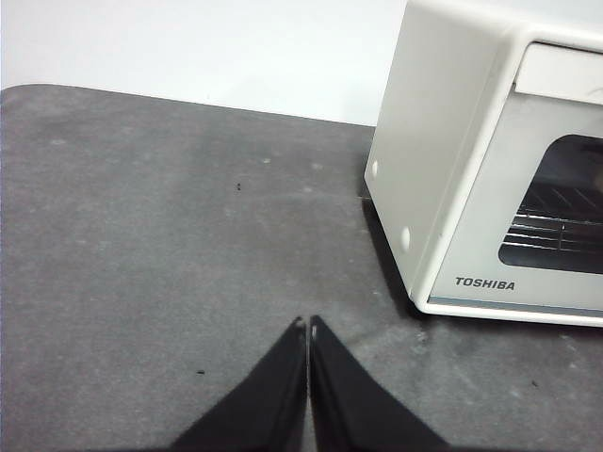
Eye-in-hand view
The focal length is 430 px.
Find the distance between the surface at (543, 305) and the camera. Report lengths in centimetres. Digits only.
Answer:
29.6
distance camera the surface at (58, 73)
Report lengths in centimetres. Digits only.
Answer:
64.6
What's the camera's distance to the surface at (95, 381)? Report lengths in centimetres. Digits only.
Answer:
23.8
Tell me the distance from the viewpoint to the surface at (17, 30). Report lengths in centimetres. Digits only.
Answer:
61.0
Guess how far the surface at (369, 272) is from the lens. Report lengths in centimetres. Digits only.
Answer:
36.3
